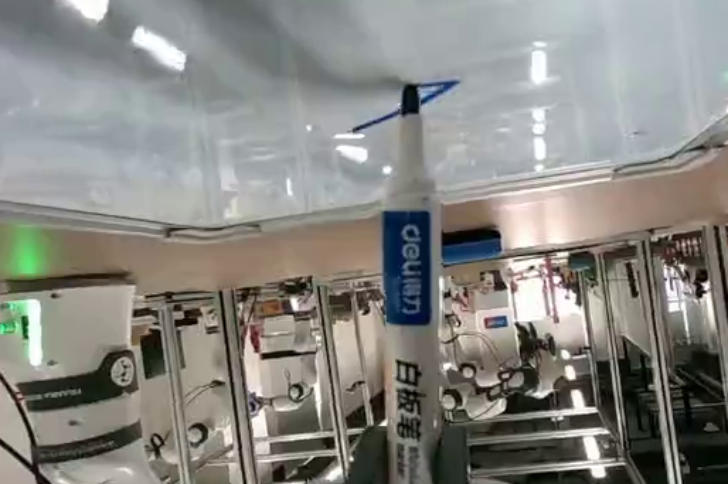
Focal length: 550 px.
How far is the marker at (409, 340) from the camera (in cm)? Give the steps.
Real span: about 1.3 cm
Edge pixels: (385, 341), (440, 340)
Span in pixels = sqrt((440 - 385)^2 + (341 - 340)^2) = 55 px
Depth = focal length * real span / span in pixels = 550 * 1.3 / 55 = 13.0 cm
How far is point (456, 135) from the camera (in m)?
0.199
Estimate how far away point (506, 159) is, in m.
0.251
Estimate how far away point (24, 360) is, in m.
0.627
